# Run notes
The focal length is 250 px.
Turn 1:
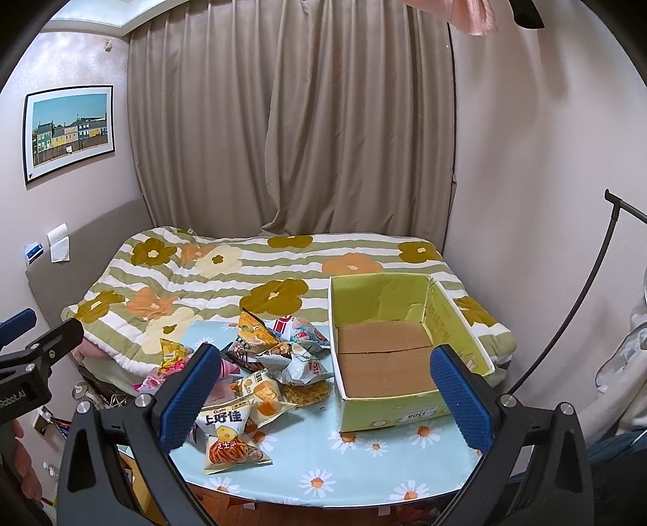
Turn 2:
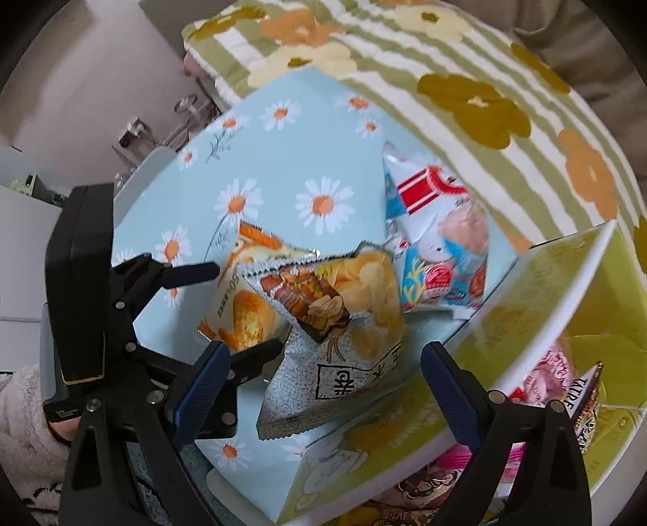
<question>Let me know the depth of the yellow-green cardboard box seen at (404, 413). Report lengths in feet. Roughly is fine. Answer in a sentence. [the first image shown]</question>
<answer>The yellow-green cardboard box seen at (404, 413) sits about 1 foot away.</answer>
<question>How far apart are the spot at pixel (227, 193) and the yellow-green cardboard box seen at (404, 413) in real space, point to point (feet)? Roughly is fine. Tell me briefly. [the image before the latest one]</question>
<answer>approx 5 feet</answer>
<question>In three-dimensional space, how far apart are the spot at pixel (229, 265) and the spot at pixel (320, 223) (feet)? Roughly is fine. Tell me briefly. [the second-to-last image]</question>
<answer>About 2 feet, straight-line.</answer>
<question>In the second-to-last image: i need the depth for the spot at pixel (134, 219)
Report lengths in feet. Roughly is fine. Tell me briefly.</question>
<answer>Looks like 4 feet.</answer>
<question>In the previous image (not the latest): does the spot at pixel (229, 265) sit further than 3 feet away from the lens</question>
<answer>Yes.</answer>
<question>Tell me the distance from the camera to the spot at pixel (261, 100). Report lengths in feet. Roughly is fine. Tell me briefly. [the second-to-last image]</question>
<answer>About 4 feet.</answer>
